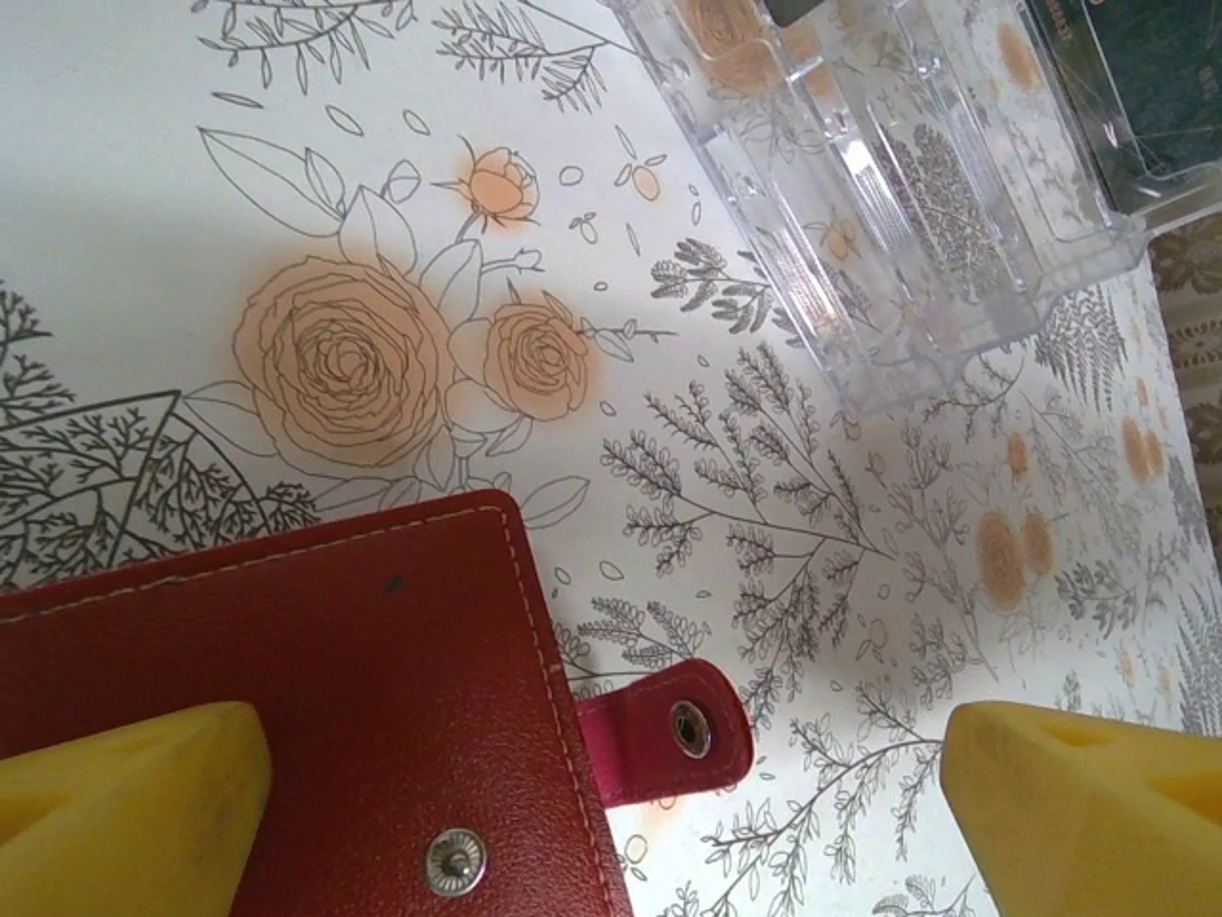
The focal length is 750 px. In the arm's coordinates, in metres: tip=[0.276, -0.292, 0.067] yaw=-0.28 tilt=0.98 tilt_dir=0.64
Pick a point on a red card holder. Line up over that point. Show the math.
Red card holder: at (388, 644)
Spot straight below the gripper: (491, 719)
Gap right in the image ≈ -0.018 m
Gap up in the image ≈ 0.012 m
Image right, in the arm's axes = (cos(yaw), sin(yaw)) = (cos(-0.28), sin(-0.28)) = (0.961, -0.276)
Image up, in the arm's axes = (-sin(yaw), cos(yaw)) = (0.276, 0.961)
Move = gap right × image right + gap up × image up = -0.018 × (0.961, -0.276) + 0.012 × (0.276, 0.961) = (-0.014, 0.017) m
Goal = tip + move = (0.276, -0.292) + (-0.014, 0.017) = (0.262, -0.275) m
Length of the move = √((-0.014)² + 0.017²) = 0.022 m
Lined up before the move (within 0.02 m)? 0.022 ≥ 0.02, so no
